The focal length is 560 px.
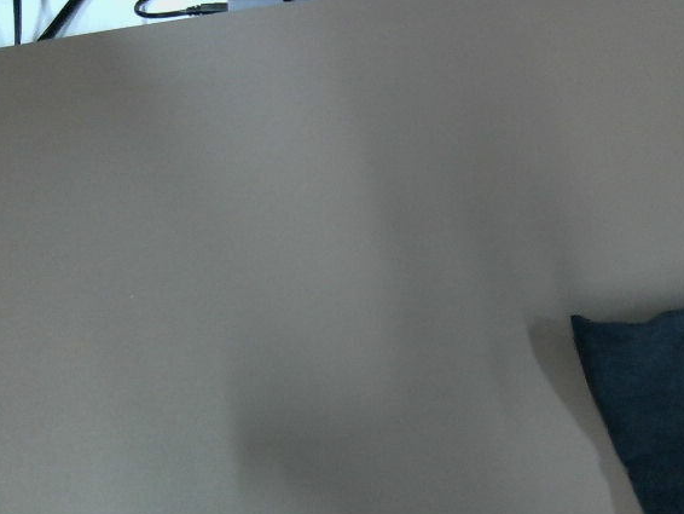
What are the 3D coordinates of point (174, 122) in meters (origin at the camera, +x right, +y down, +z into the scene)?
(-0.087, -0.070, 0.293)

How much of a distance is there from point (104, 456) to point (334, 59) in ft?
0.723

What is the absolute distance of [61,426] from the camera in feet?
0.828

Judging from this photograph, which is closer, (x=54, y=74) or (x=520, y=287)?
(x=520, y=287)

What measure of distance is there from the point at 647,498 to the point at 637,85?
0.671 ft

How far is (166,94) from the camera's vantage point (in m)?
0.297

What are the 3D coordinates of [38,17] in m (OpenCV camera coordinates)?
(-0.199, -0.157, 0.369)

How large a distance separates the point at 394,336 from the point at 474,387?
4.2cm

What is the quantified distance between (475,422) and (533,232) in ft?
0.308

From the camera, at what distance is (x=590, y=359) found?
259 millimetres

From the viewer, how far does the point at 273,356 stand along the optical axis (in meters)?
0.262

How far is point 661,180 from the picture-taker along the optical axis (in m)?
0.282

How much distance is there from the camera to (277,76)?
0.965 feet

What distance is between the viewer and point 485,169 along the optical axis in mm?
279

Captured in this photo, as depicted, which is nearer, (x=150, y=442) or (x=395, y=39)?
(x=150, y=442)

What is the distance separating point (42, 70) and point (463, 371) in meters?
0.267

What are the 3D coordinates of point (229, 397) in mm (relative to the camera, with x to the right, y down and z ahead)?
(-52, 64, 257)

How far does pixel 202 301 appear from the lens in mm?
269

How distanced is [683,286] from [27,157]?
1.087ft

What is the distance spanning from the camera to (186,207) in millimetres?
281

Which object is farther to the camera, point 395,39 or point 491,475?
point 395,39
